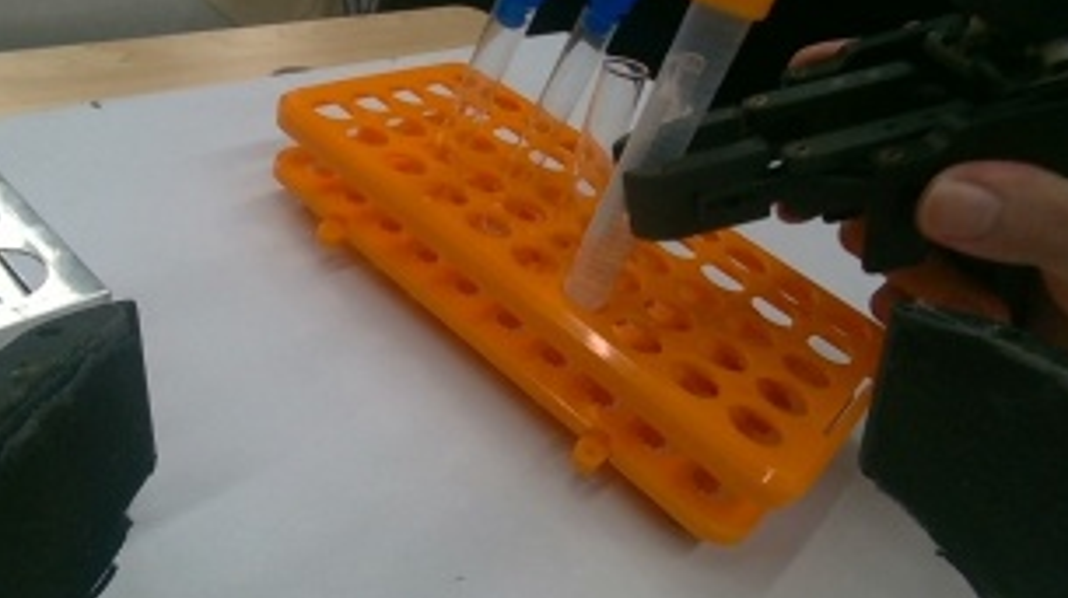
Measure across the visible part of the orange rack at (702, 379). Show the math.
True size ≈ 24.0 cm
Edge pixels: (280, 102), (827, 460)
Apparent size = sqrt((827 - 280)^2 + (460 - 102)^2) = 654 px
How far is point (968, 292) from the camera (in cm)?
23.1
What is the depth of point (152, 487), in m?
0.221
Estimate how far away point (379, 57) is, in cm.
54.3
